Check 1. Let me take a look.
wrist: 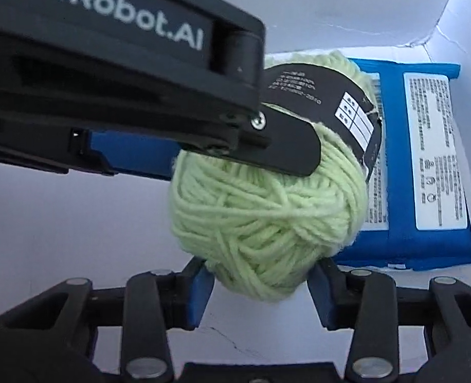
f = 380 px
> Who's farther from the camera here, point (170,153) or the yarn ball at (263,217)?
It would be point (170,153).
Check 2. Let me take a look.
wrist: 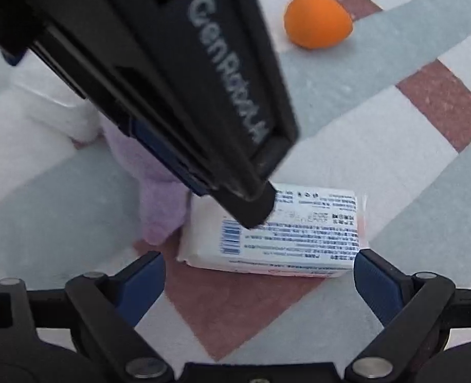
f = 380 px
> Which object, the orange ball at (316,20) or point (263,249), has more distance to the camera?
The orange ball at (316,20) is more distant.
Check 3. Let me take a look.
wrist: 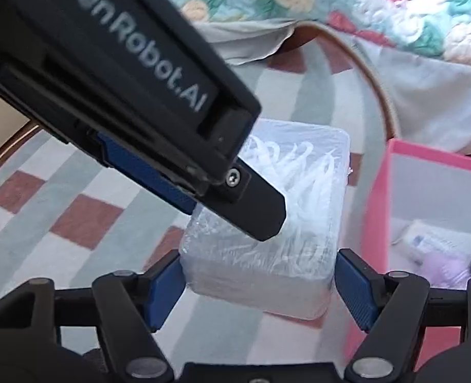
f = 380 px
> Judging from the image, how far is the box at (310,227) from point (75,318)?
Roughly 8.3 cm.
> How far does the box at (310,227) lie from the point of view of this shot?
About 13.2 cm.
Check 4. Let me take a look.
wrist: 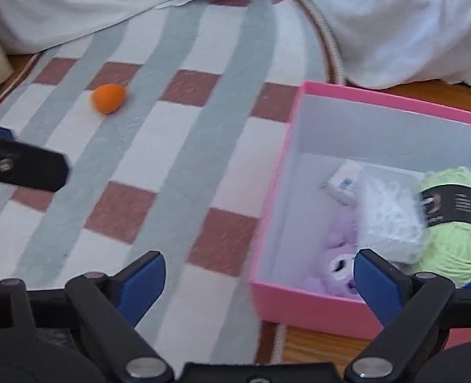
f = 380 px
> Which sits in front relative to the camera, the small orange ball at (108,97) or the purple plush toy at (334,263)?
Looks like the purple plush toy.
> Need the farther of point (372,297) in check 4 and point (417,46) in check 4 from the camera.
My answer is point (417,46) in check 4.
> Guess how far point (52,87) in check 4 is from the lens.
56.0 cm or so.
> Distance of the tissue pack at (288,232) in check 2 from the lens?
About 17.2 cm.
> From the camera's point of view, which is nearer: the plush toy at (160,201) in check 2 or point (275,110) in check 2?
The nearer one is point (275,110) in check 2.
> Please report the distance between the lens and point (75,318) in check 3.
8.7 cm from the camera.
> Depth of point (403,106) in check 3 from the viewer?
The camera is 49.8 cm from point (403,106) in check 3.
